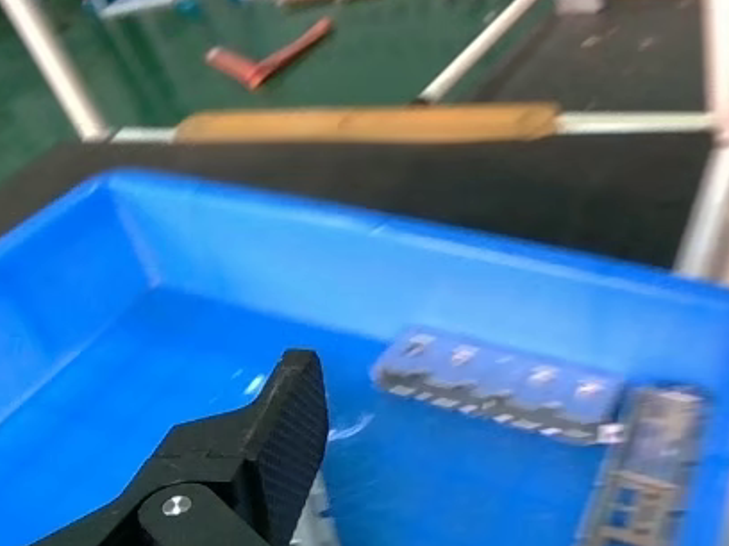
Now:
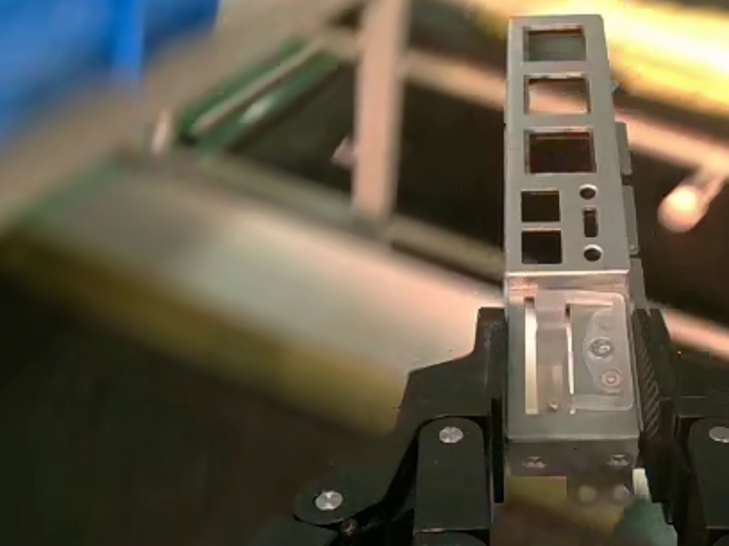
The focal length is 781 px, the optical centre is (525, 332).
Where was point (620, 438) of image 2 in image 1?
moved
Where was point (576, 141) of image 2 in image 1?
moved
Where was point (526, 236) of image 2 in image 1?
moved
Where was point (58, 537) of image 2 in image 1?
out of view
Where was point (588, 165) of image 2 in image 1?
moved
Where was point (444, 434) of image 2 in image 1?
on the gripper
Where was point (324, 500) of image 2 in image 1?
on the gripper
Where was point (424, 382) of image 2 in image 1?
on the gripper
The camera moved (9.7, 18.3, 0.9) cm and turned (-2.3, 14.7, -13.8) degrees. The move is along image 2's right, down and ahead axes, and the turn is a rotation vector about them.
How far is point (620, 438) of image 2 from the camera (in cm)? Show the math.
Match in image 1: it moved, so can't triangulate
Depth ~ 14.6 cm
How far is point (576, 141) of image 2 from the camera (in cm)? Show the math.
Match in image 1: it moved, so can't triangulate
Depth ~ 19.6 cm
